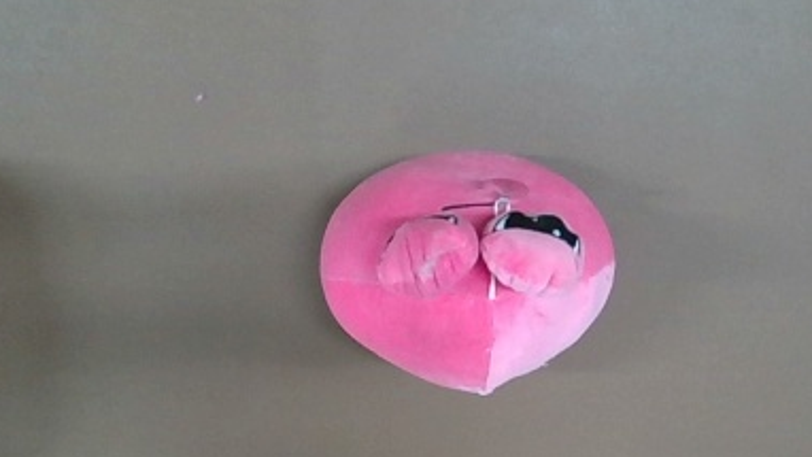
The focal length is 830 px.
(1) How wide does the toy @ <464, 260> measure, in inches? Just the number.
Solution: 6.9
